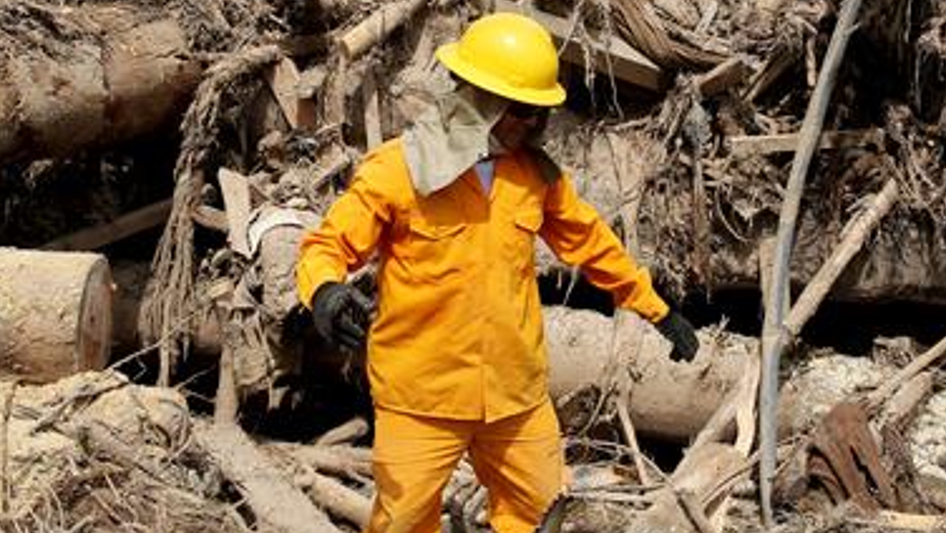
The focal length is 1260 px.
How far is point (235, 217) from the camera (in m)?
5.359
